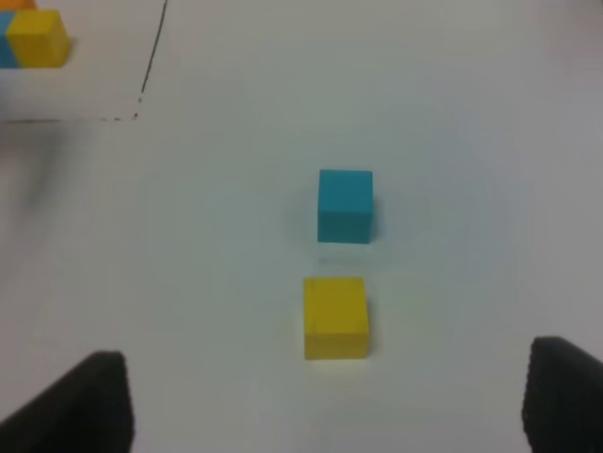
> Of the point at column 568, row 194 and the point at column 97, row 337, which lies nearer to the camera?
the point at column 97, row 337
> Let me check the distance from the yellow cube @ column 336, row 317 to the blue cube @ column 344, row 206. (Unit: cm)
8.9 cm
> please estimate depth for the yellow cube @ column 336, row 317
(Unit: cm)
35.8 cm
